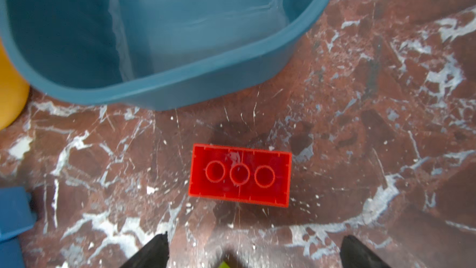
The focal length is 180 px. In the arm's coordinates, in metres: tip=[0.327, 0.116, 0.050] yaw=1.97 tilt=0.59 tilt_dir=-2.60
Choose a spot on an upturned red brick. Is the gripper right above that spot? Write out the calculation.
Upturned red brick: pixel (240, 176)
Going straight down, the gripper lands at: (255, 218)
Gap right in the picture ≈ -0.008 m
Gap up in the picture ≈ 0.029 m
Picture right, in the arm's axes = (cos(yaw), sin(yaw)) = (cos(1.97), sin(1.97)) = (-0.389, 0.921)
Picture up, in the arm's axes = (-sin(yaw), cos(yaw)) = (-0.921, -0.389)
Move = gap right × picture right + gap up × picture up = -0.008 × (-0.389, 0.921) + 0.029 × (-0.921, -0.389) = (-0.024, -0.019) m
New position = tip + move = (0.327, 0.116) + (-0.024, -0.019) = (0.303, 0.097) m
Length of the move = √((-0.024)² + (-0.019)²) = 0.031 m
Lined up (within 0.02 m)? 0.031 ≥ 0.02, so no
